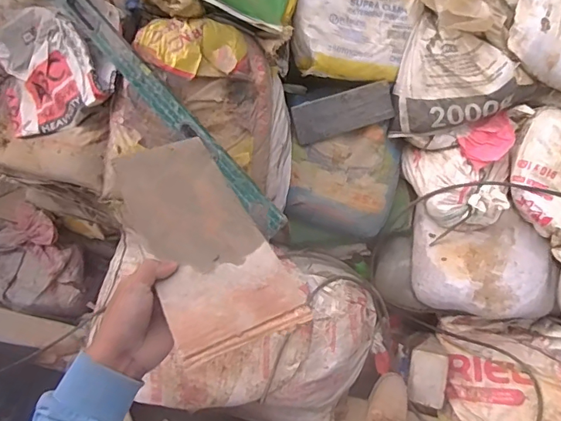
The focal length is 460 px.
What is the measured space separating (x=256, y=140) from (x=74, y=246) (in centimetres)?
87.8

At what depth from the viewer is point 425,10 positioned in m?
1.33

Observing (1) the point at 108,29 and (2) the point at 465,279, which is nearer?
(1) the point at 108,29

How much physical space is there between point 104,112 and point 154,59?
23.3 centimetres

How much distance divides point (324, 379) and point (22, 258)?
1.16 metres

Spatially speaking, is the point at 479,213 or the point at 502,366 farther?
the point at 502,366

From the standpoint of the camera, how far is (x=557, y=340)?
1.34 metres

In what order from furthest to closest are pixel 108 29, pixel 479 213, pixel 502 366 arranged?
pixel 502 366, pixel 479 213, pixel 108 29

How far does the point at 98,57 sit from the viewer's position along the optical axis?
1168 mm

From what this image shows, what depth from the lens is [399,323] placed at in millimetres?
1517

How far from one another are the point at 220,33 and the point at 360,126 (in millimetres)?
453

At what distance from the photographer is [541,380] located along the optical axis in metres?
1.36

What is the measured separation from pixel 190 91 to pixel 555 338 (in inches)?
49.33

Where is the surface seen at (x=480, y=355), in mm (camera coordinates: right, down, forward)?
(628, 453, 1432)

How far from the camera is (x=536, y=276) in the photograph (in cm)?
126.4

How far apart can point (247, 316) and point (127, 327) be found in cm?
11.3

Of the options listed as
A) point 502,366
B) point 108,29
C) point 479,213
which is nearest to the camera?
point 108,29

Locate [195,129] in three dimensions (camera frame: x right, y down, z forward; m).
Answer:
(-0.199, -0.191, 1.072)

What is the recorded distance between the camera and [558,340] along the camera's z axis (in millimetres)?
1343

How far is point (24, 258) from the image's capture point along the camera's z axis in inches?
65.23

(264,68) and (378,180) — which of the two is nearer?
(264,68)

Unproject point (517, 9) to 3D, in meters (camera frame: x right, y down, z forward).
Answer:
(0.634, -0.536, 1.219)

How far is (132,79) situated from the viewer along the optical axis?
3.710 ft
